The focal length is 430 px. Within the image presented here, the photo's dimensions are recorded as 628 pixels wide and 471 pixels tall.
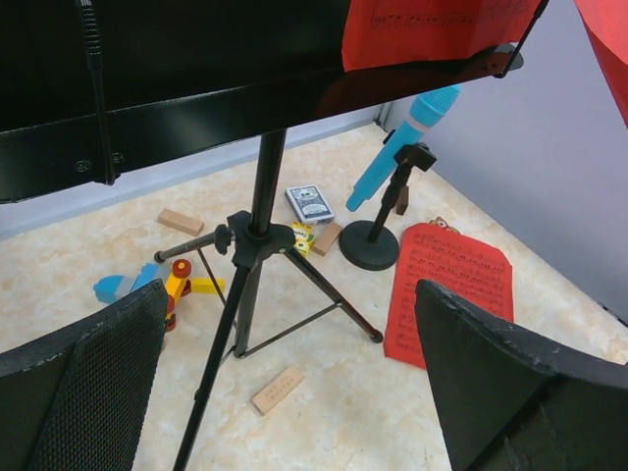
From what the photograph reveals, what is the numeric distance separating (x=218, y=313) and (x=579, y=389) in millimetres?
600

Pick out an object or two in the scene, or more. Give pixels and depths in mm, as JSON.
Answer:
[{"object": "tripod", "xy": [246, 265], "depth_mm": 381}]

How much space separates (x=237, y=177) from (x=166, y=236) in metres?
0.205

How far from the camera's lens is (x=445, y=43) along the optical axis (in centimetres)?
28.7

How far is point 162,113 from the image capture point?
0.186 m

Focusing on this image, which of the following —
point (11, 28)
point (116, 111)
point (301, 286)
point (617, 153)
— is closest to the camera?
point (11, 28)

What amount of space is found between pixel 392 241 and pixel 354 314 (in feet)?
0.815

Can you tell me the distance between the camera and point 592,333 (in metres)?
0.751

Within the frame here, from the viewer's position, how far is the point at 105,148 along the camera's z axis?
150mm

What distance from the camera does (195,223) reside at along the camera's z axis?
2.369 feet

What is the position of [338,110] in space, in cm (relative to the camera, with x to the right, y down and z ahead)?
(1.2, -6.8, 23.0)

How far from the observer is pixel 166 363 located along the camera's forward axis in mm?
562

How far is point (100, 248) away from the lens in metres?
0.663

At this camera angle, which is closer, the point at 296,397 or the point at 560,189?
the point at 296,397

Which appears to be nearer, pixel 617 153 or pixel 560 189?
pixel 617 153

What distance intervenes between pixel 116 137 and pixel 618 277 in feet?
3.058

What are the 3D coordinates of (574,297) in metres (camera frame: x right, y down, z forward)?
(0.477, 0.115, 0.799)

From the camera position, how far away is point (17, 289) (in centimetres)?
58.7
